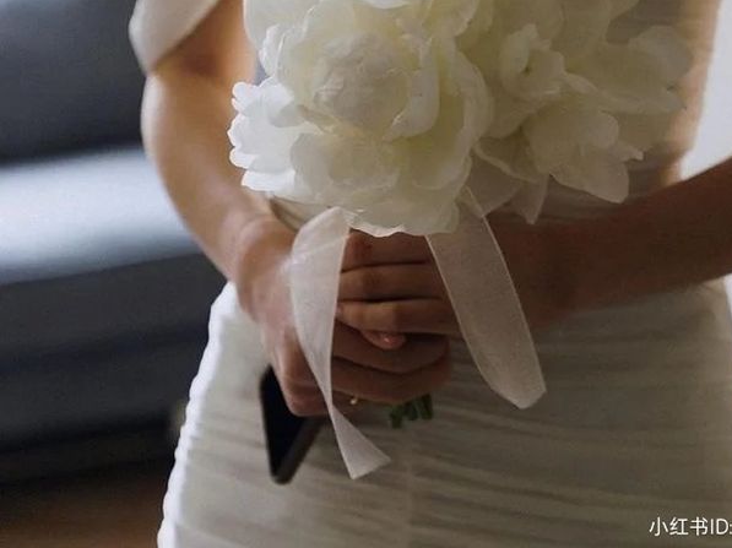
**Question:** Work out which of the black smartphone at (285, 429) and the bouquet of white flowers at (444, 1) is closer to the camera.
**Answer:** bouquet of white flowers

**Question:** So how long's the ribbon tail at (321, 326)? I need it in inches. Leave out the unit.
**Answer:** 5.3

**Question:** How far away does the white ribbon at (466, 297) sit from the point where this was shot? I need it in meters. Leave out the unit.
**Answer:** 1.188

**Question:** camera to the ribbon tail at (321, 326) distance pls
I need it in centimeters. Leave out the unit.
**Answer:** 122.9

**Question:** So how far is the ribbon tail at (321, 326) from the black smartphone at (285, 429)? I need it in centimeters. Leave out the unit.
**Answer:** 15.0

